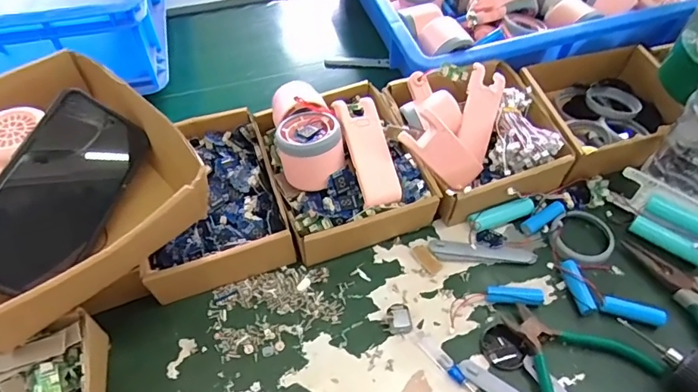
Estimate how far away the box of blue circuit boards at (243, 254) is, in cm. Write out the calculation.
Edge pixels: (178, 122), (230, 283)
Actual size ≈ 16.6 cm
Size in pixels = √((230 − 178)² + (283 − 122)²) = 169 px
Focal length ≈ 480 px
Depth = focal length × actual size ÷ size in pixels = 480 × 16.6 ÷ 169 = 47.1 cm
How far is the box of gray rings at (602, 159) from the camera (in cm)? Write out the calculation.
Edge pixels: (520, 71), (682, 110)
Actual size ≈ 18.7 cm
Size in pixels = √((682 − 520)² + (110 − 71)²) = 167 px
Depth = focal length × actual size ÷ size in pixels = 480 × 18.7 ÷ 167 = 53.7 cm
